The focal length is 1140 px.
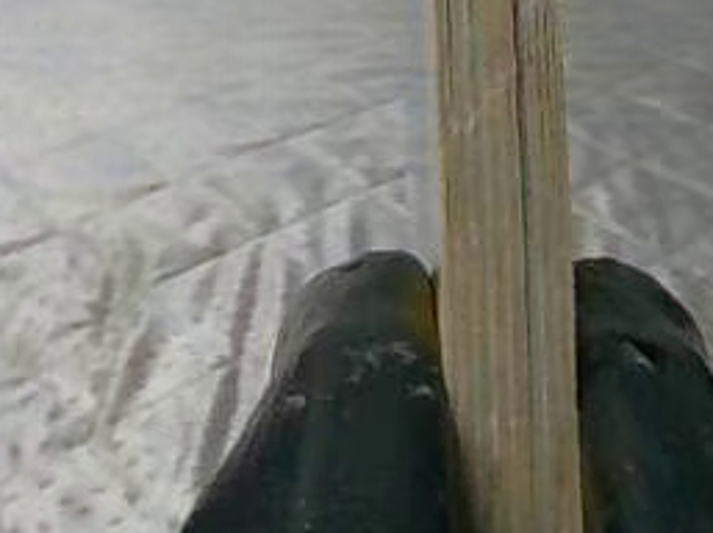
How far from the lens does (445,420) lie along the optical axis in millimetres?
68

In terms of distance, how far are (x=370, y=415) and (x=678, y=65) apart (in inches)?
38.39

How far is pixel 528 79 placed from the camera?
7.2 cm

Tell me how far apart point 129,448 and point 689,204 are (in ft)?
1.419

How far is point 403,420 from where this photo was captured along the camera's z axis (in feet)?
0.217

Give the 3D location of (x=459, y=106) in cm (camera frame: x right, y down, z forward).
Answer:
(0.7, -1.0, 7.3)

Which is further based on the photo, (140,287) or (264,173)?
(264,173)

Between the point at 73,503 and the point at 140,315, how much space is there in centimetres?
15.1

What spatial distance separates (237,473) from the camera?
0.068 meters

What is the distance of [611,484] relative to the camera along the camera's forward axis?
0.205 ft

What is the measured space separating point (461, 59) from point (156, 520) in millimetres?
525

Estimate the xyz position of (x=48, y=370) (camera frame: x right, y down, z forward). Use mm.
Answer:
(-177, 60, 659)

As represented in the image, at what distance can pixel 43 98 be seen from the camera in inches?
36.25

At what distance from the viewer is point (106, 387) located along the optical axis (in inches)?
25.51

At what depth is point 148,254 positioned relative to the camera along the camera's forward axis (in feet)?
2.465

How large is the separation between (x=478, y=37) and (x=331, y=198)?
0.731 m

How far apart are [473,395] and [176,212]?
2.414 ft

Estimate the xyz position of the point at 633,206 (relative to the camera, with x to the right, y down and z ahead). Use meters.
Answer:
(0.198, -0.043, 0.797)

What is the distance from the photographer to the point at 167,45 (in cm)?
100.1
